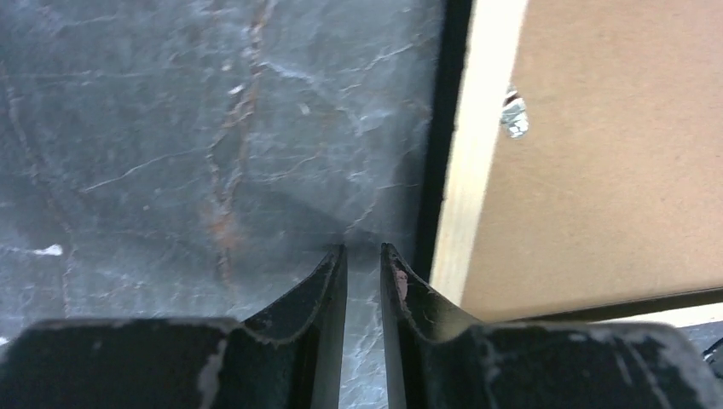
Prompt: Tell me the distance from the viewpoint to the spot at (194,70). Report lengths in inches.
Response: The spot at (194,70) sits about 4.2 inches away.

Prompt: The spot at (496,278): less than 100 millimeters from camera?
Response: No.

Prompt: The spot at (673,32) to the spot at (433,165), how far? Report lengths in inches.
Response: Estimated: 3.8 inches.

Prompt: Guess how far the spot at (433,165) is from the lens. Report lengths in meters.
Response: I'd estimate 0.138 meters.

